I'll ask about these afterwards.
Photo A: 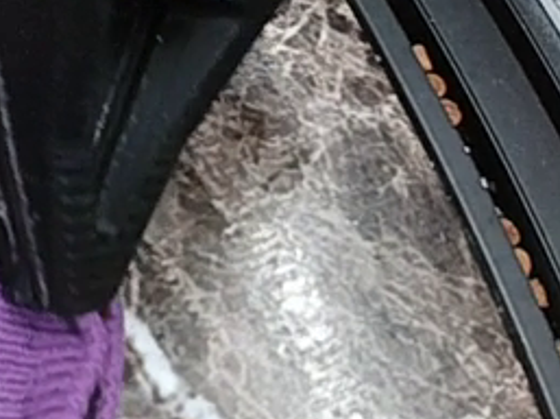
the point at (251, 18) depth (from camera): 14 cm
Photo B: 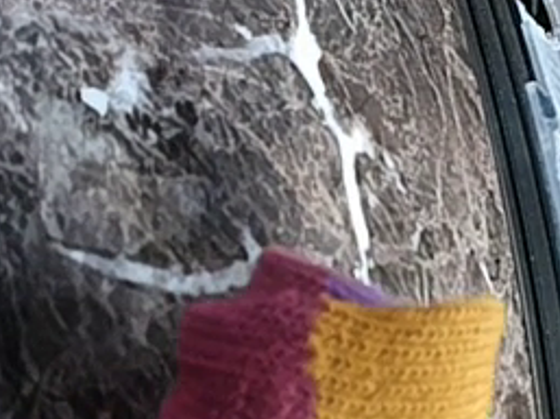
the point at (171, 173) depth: 14 cm
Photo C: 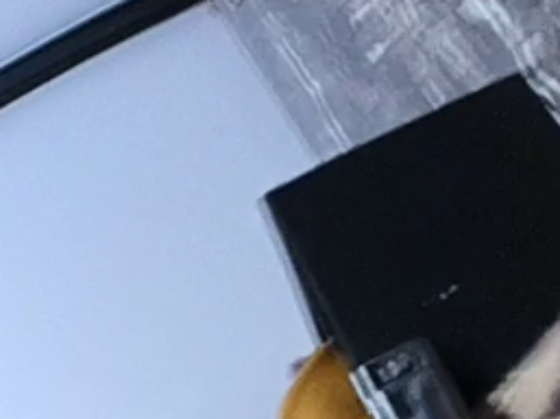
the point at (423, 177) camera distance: 18 cm
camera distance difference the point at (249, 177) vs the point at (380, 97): 33 cm
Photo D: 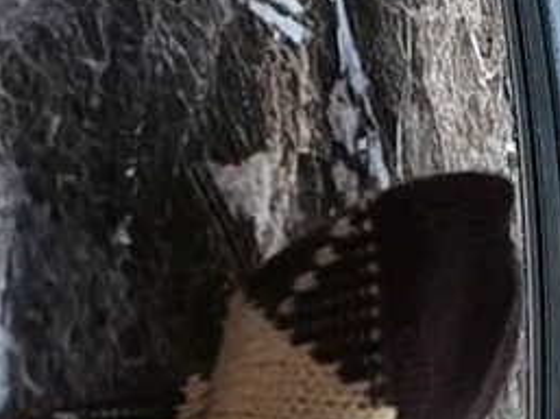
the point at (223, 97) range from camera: 12 cm
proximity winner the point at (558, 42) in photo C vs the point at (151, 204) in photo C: the point at (558, 42) in photo C
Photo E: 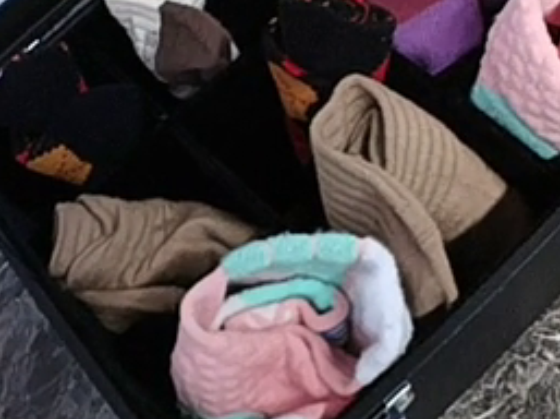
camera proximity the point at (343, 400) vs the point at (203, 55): the point at (343, 400)
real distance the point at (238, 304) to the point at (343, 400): 5 cm
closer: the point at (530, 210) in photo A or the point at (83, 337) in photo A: the point at (83, 337) in photo A
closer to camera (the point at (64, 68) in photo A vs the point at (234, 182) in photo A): the point at (64, 68) in photo A
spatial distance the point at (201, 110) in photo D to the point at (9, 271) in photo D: 4 cm
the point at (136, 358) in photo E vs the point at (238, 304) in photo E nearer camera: the point at (238, 304) in photo E
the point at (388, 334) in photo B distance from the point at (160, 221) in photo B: 6 cm
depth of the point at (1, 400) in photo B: 10 cm
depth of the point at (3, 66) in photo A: 11 cm
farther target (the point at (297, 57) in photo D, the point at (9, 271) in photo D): the point at (297, 57) in photo D
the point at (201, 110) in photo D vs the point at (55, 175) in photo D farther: the point at (201, 110) in photo D
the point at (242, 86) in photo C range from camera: 71 cm
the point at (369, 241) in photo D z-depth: 8 cm
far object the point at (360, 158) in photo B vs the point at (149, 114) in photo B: the point at (360, 158) in photo B
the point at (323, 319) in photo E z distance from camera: 25 cm
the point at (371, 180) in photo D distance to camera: 15 cm
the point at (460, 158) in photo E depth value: 28 cm
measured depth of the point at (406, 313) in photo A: 16 cm
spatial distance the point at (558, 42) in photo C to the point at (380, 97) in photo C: 17 cm
